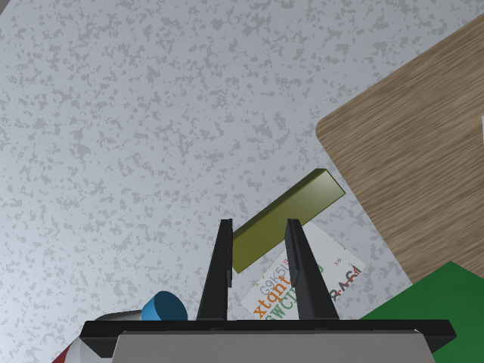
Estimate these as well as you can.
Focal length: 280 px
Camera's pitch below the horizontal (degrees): 82
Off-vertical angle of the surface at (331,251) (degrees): 90
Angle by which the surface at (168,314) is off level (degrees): 90
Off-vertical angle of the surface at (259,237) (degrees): 90
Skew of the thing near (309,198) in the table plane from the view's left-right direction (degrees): 39
